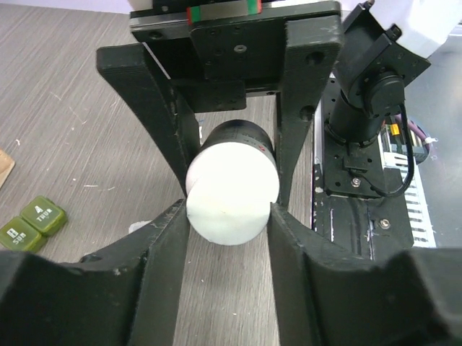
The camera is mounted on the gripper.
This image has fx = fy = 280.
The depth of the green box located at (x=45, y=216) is 29.5 cm.
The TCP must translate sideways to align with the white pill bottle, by 0.3 cm right.
